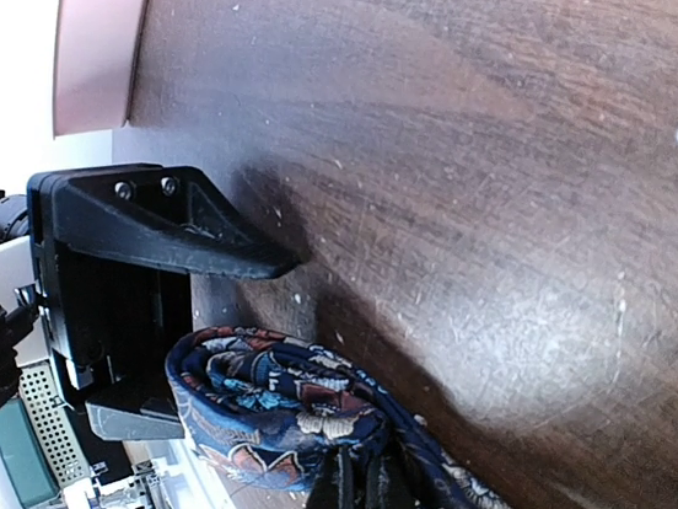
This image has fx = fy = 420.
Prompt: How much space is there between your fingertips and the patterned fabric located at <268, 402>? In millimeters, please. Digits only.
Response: 28

